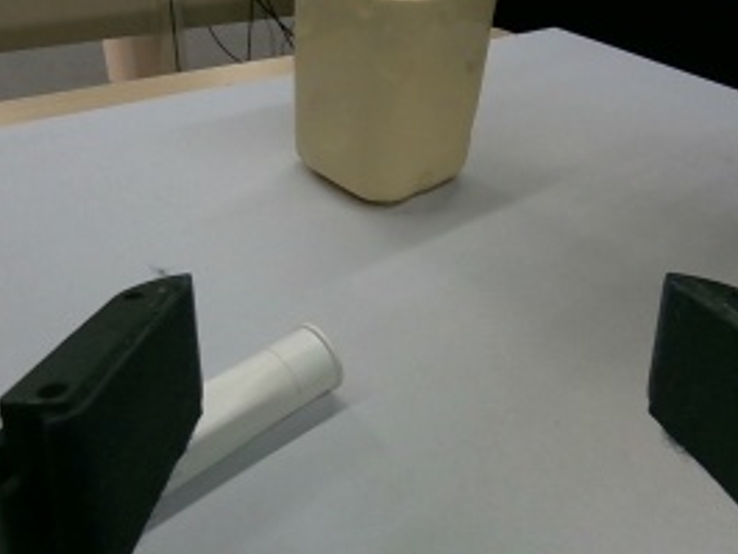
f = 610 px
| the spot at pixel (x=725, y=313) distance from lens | 8.1 centimeters. |
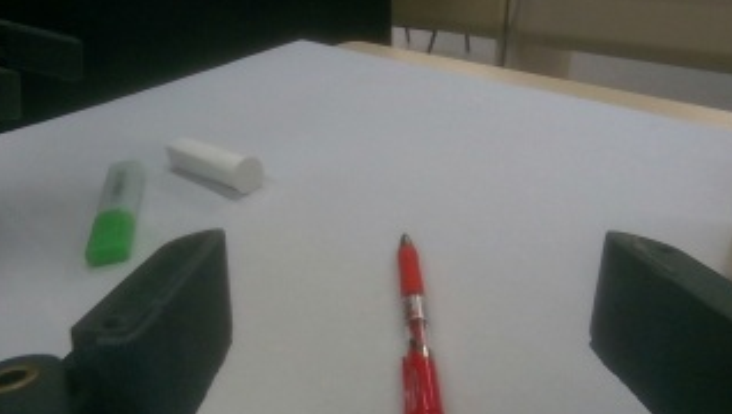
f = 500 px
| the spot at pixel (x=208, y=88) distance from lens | 54.8 centimeters. |
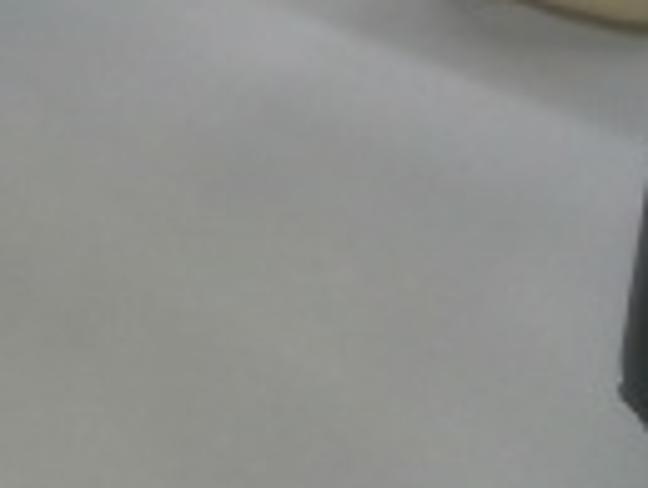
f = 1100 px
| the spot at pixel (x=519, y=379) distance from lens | 22.2 centimeters. |
